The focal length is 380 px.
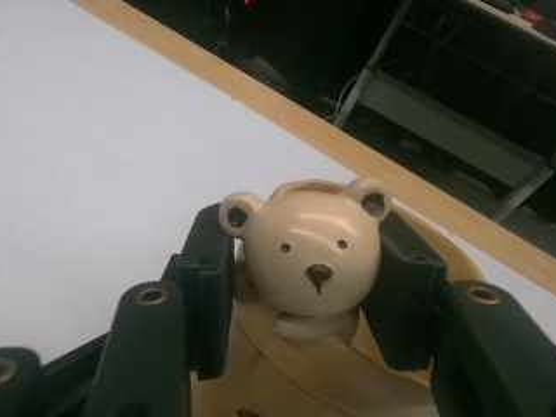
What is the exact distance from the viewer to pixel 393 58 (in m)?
1.749

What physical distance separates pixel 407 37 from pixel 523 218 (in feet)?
3.511

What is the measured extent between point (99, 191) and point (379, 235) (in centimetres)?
15.7

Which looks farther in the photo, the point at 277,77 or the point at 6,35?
the point at 277,77

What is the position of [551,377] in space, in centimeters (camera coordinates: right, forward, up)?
(3.6, 5.2, -2.2)

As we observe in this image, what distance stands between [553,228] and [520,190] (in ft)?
2.431

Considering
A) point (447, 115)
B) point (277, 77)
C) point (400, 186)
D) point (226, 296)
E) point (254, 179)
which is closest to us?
point (226, 296)

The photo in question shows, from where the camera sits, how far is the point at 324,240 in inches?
2.95

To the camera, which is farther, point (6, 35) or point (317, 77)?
point (317, 77)

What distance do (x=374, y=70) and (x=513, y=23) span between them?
64.6 cm

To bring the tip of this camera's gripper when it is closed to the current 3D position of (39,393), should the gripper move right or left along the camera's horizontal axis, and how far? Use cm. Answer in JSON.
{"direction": "left", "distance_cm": 3.4}

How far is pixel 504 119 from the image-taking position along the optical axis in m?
1.788

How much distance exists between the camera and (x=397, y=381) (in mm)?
76

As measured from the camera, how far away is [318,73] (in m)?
1.679

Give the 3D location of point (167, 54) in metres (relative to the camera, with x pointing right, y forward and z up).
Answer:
(-0.109, 0.364, 0.151)

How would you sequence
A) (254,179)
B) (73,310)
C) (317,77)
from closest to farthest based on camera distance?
(73,310)
(254,179)
(317,77)

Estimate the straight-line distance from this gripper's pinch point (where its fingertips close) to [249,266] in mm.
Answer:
36

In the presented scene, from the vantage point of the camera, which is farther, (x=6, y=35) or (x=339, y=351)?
(x=6, y=35)

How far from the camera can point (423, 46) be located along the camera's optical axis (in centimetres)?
172.6

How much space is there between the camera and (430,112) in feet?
5.032

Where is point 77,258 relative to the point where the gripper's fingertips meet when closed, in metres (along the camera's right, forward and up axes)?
(-0.089, 0.046, -0.015)

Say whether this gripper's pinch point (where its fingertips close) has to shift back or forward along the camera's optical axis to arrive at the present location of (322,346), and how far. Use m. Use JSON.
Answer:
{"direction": "back", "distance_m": 0.034}

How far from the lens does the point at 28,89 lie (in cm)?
22.4

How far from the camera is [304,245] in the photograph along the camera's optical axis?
75 millimetres

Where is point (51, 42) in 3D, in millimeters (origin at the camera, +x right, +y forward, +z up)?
(-171, 271, 125)

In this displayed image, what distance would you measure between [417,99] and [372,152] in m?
1.300

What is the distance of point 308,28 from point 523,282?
162.0cm
